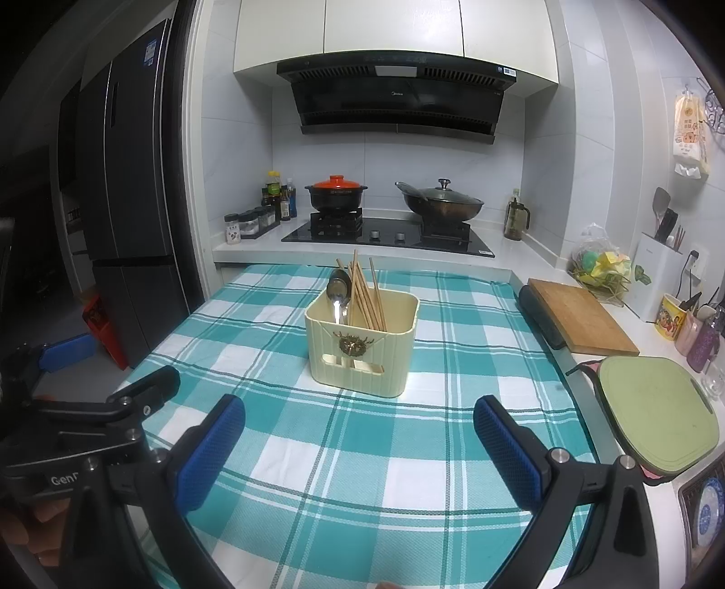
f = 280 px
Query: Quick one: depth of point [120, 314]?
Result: About 114.7 cm
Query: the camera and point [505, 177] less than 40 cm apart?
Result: Nope
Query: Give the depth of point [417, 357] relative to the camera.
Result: About 50.9 cm
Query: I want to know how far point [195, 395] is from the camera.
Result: About 40.6 cm
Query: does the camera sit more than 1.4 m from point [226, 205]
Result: Nope
